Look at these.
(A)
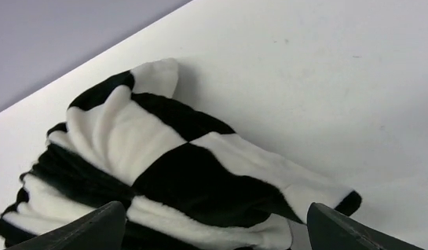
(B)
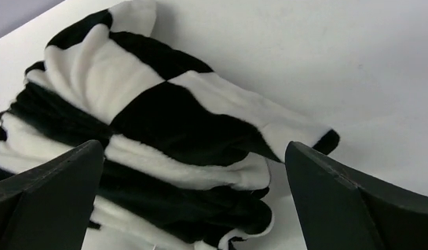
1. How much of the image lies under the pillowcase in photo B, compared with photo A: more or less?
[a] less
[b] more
[b] more
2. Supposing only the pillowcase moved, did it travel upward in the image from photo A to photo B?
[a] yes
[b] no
[a] yes
